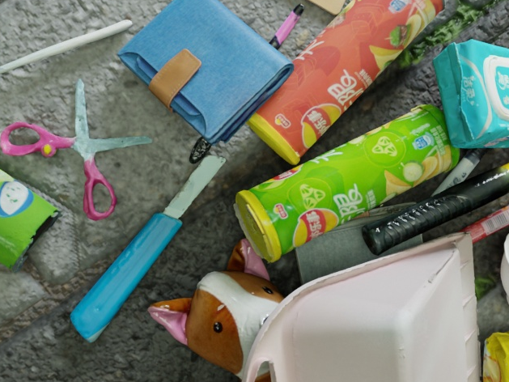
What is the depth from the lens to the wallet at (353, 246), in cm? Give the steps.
Edge pixels: (299, 276), (421, 235)
Physical span across the view: about 13.0 cm
Apparent span = sqrt((421 - 299)^2 + (276 - 235)^2) = 129 px
Focal length: about 740 px
Depth = focal length * physical span / apparent span = 740 * 13.0 / 129 = 74.6 cm
